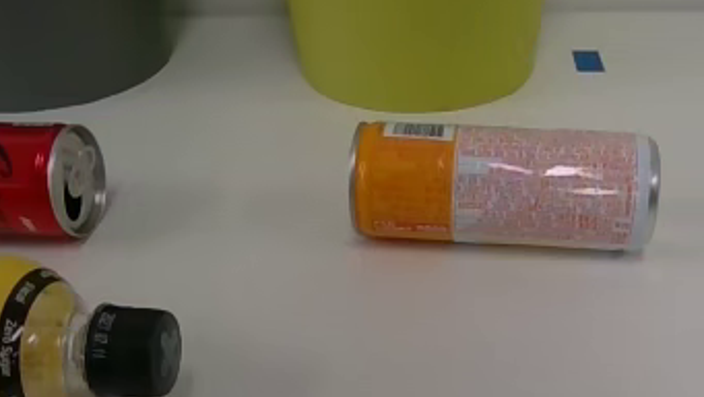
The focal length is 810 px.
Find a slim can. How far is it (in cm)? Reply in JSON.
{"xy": [391, 180], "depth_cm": 35.0}
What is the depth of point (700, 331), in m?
0.33
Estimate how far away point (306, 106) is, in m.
0.50
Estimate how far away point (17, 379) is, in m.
0.25
